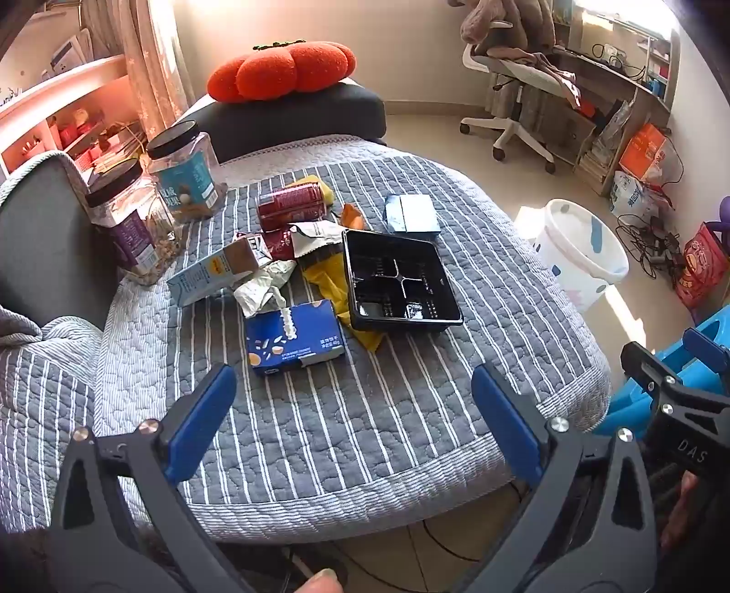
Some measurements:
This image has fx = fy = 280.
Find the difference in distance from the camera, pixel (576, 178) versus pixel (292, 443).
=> 0.807 metres
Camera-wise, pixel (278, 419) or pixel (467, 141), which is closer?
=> pixel (278, 419)
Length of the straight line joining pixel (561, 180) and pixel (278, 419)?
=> 1.438 metres
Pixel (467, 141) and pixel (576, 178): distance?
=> 0.622 metres
